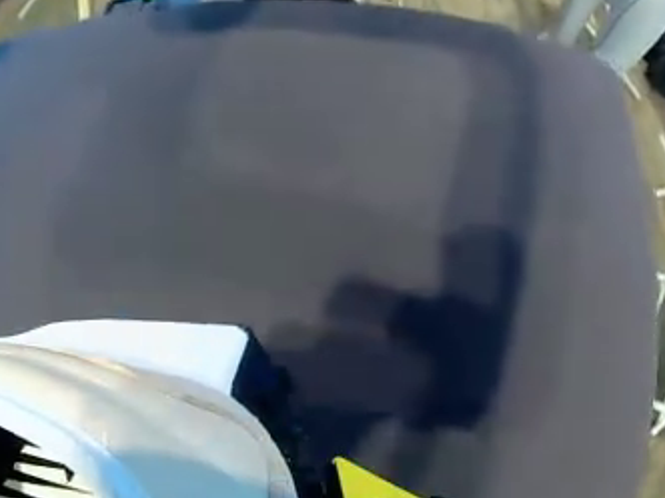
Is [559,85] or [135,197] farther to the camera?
[559,85]

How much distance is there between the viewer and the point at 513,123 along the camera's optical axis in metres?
0.466

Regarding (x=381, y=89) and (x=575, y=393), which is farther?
(x=381, y=89)

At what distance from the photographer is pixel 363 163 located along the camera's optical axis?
44.4 centimetres

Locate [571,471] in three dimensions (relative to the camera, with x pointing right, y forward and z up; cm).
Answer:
(26.7, 36.0, -22.9)

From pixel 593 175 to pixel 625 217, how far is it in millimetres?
67

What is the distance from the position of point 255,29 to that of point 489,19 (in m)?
1.404

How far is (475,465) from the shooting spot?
0.363 metres

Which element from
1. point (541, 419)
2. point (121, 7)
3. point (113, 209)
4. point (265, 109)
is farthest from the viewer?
point (121, 7)

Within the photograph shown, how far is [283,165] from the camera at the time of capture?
1.446 ft

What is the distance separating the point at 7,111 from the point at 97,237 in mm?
300

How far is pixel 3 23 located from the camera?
5.047ft

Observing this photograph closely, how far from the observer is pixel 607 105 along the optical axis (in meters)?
0.486

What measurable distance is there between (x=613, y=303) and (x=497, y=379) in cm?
17.9

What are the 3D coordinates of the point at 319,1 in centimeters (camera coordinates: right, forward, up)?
(-1.1, 51.0, 34.2)

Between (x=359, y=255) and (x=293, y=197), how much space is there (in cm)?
9.0

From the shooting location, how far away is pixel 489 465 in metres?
0.363

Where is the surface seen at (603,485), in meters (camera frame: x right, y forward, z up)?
(0.319, 0.354, -0.254)

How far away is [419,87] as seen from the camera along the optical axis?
0.473m

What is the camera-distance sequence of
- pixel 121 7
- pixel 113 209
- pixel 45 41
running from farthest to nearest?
pixel 121 7
pixel 45 41
pixel 113 209

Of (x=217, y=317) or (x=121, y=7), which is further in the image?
(x=121, y=7)

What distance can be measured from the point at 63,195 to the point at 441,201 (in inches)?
17.03

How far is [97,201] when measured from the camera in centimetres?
42.8
